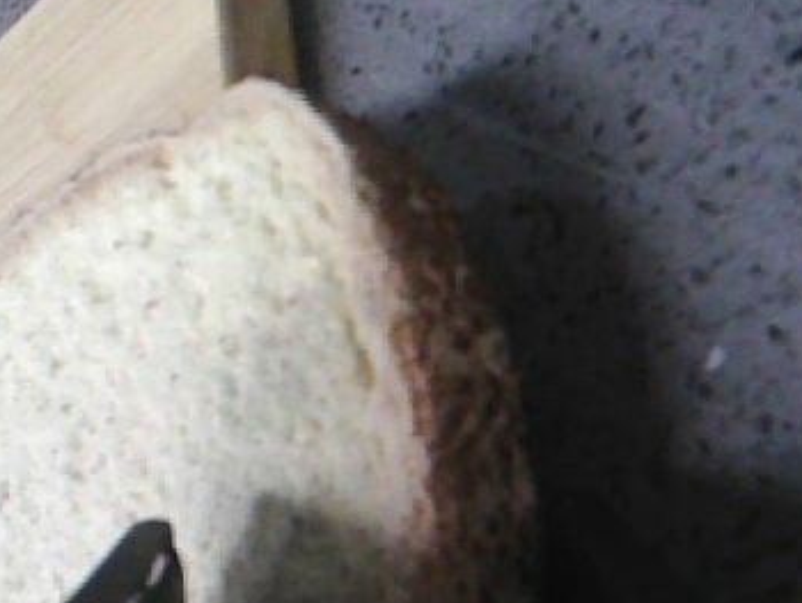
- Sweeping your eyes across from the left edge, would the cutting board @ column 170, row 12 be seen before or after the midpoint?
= before
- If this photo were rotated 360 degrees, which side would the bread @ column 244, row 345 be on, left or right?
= left
